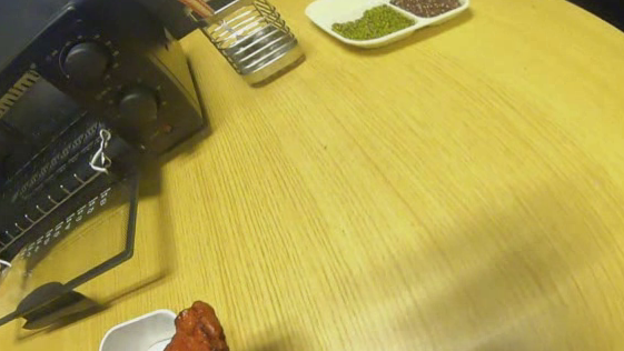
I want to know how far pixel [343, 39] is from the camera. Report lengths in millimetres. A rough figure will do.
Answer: 327 millimetres
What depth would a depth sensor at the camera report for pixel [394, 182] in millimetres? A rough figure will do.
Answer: 223 millimetres
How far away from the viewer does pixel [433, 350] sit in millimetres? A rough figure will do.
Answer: 150 millimetres
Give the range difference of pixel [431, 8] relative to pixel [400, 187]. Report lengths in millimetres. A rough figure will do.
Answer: 86 millimetres
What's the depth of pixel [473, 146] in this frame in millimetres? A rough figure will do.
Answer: 217 millimetres
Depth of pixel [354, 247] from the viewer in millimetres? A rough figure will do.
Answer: 206 millimetres
